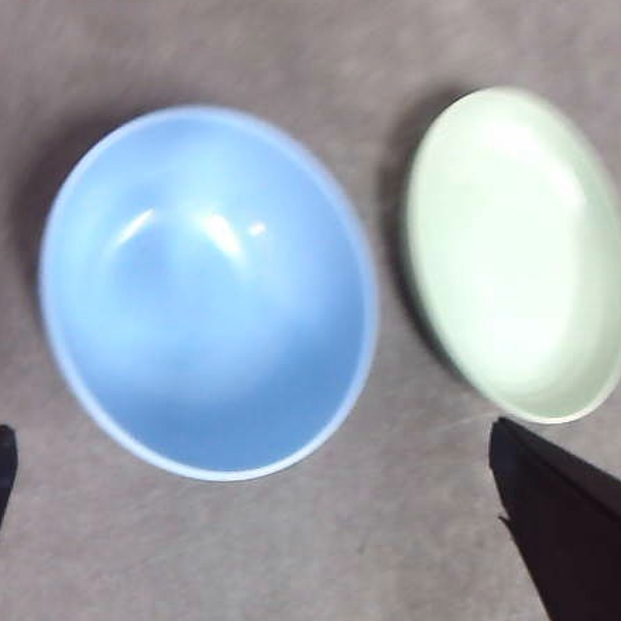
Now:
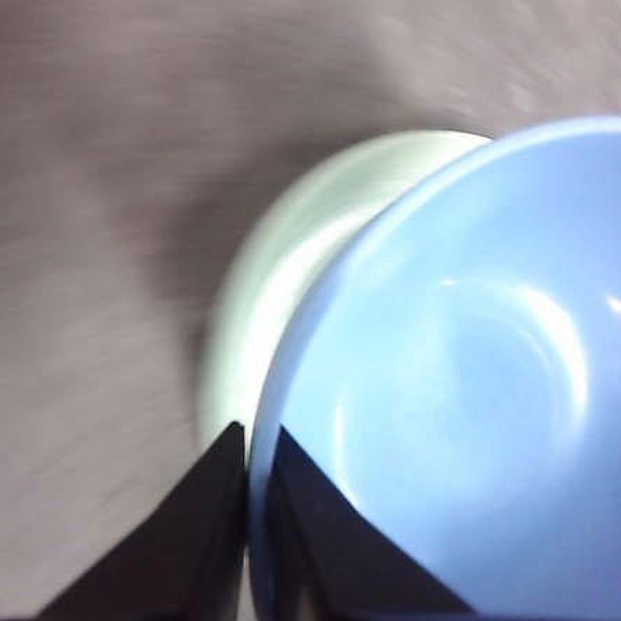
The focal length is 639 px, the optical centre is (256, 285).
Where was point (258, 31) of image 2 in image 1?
[443, 16]
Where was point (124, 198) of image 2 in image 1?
[360, 66]
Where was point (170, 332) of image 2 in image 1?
[369, 158]
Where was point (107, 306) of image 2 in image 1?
[340, 123]
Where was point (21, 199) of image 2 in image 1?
[309, 37]
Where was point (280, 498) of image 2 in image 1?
on the gripper
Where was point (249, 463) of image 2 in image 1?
on the gripper
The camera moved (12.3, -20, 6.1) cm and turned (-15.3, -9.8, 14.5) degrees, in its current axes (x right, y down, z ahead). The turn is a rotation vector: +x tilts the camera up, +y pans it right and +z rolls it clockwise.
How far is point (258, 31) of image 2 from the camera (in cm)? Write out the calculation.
Match in image 1: (443, 16)
Lens distortion: small
Corrected for the turn = (443, 16) rotated by (15.3, 9.8, -14.5) degrees = (497, -312)
Disparity in y = -312 - 31 = -343 px
Pixels from centre = -312 - 285 = -597 px
Depth = (focal length · move down - pixels from centre · move ahead) / disparity = (639 · (-20) - (-597) · 6.1) / (-343) = (-12780 - (-3641.7)) / (-343) = -9138.3 / (-343) = 26.6 cm
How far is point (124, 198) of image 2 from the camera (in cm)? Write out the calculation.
Match in image 1: (360, 66)
Lens distortion: small
Corrected for the turn = (360, 66) rotated by (15.3, 9.8, -14.5) degrees = (406, -202)
Disparity in y = -202 - 198 = -400 px
Pixels from centre = -202 - 285 = -487 px
Depth = (focal length · move down - pixels from centre · move ahead) / disparity = (639 · (-20) - (-487) · 6.1) / (-400) = (-12780 - (-2970.7)) / (-400) = -9809.3 / (-400) = 24.5 cm
